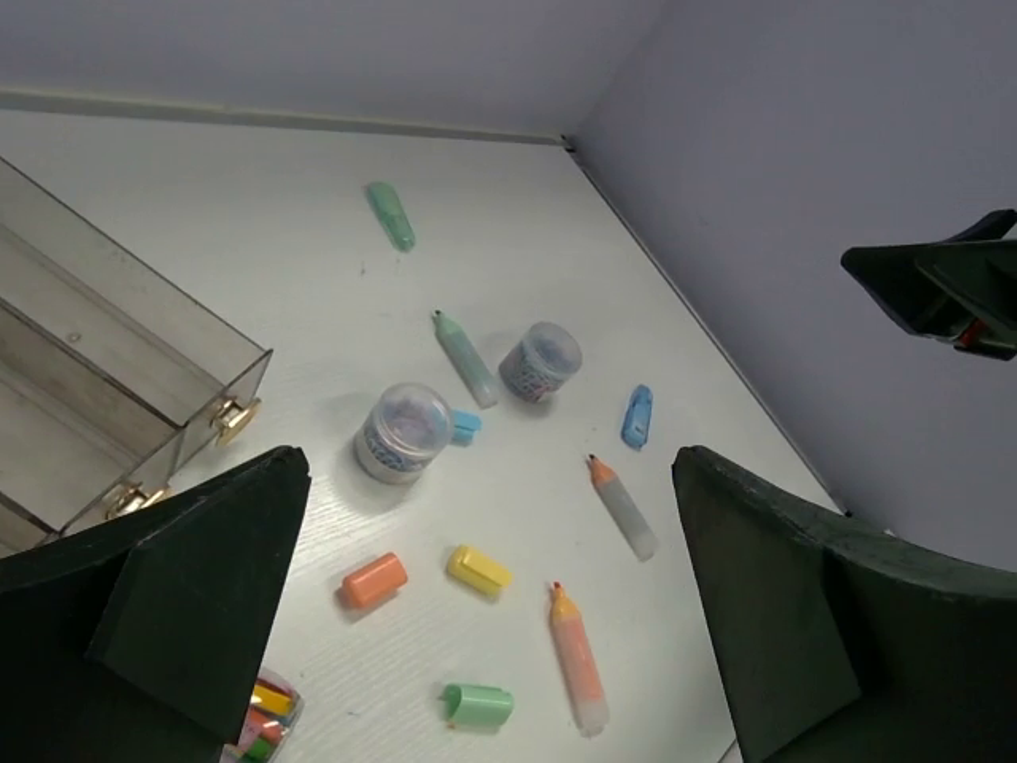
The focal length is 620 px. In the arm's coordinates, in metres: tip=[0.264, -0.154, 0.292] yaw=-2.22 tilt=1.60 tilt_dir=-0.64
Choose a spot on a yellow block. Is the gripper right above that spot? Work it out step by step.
Yellow block: pixel (479, 571)
Where the gripper would land: (250, 719)
Error right in the picture ≈ 0.129 m
Error up in the picture ≈ 0.108 m
Picture right, in the arm's axes = (cos(yaw), sin(yaw)) = (cos(-2.22), sin(-2.22)) = (-0.605, -0.797)
Picture up, in the arm's axes = (-sin(yaw), cos(yaw)) = (0.797, -0.605)
Move = error right × picture right + error up × picture up = 0.129 × (-0.605, -0.797) + 0.108 × (0.797, -0.605) = (0.008, -0.168) m
Goal = tip + move = (0.264, -0.154) + (0.008, -0.168) = (0.272, -0.322) m
Distance to move = √(0.008² + (-0.168)²) = 0.168 m
Lined up (within 0.02 m)? 0.168 ≥ 0.02, so no
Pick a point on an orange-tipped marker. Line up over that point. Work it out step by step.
Orange-tipped marker: pixel (623, 509)
Where the gripper would land: (250, 719)
Error right in the picture ≈ 0.278 m
Error up in the picture ≈ 0.203 m
Picture right, in the arm's axes = (cos(yaw), sin(yaw)) = (cos(-2.22), sin(-2.22)) = (-0.605, -0.797)
Picture up, in the arm's axes = (-sin(yaw), cos(yaw)) = (0.797, -0.605)
Move = error right × picture right + error up × picture up = 0.278 × (-0.605, -0.797) + 0.203 × (0.797, -0.605) = (-0.006, -0.344) m
Goal = tip + move = (0.264, -0.154) + (-0.006, -0.344) = (0.258, -0.498) m
Distance to move = √((-0.006)² + (-0.344)²) = 0.344 m
Already lined up (within 0.02 m)? 0.344 ≥ 0.02, so no
